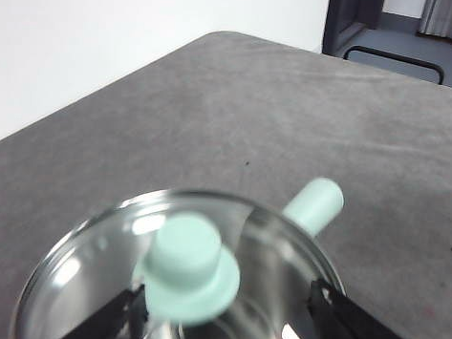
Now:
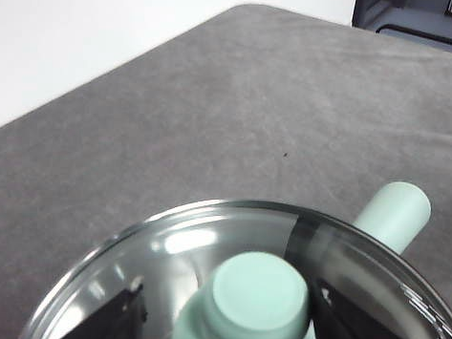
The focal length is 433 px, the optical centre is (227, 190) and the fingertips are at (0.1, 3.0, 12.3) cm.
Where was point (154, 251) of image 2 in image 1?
[123, 233]
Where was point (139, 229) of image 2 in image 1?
[111, 214]
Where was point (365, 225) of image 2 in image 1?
[290, 211]
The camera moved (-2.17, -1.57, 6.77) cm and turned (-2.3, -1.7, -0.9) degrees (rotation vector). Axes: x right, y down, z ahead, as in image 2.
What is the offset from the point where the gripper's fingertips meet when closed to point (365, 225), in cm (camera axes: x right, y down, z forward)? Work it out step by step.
In image 1: (290, 211)
Lens distortion: small
Without the rotation = (290, 211) rotated by (2.3, 1.7, 0.9) degrees = (303, 195)
Shift in x = 303 - 365 = -62 px
Pixels from centre = 303 - 227 = 76 px
Depth = (focal length * move right - pixels from centre * move ahead) / shift = (433 * (-2.17) - 76 * 6.77) / (-62) = (-939.61 - 514.52) / (-62) = -1454.13 / (-62) = 23.5 cm
Right of the camera = (x - centre x) * depth / focal length = (365 - 227) * 23.5 / 433 = 7.5 cm
Down from the camera = (y - centre y) * depth / focal length = (225 - 190) * 23.5 / 433 = 1.9 cm
Offset = (right, down, depth) - fingertips = (7.5, 1.9, 23.5) - (0.1, 3.0, 12.3) = (7.4, -1.1, 11.2) cm
Between the fingers? no
